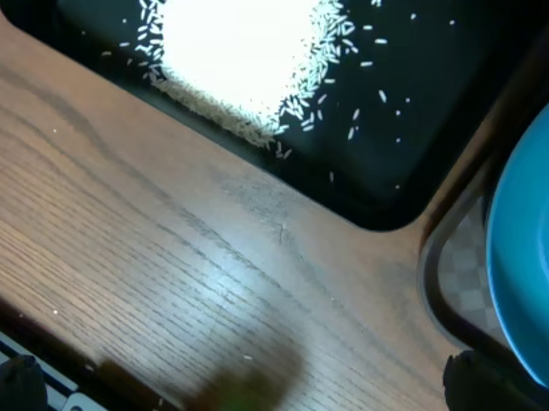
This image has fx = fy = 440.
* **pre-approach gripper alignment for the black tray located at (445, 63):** right: 11.4cm / up: 4.7cm
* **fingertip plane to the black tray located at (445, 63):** 18.7cm
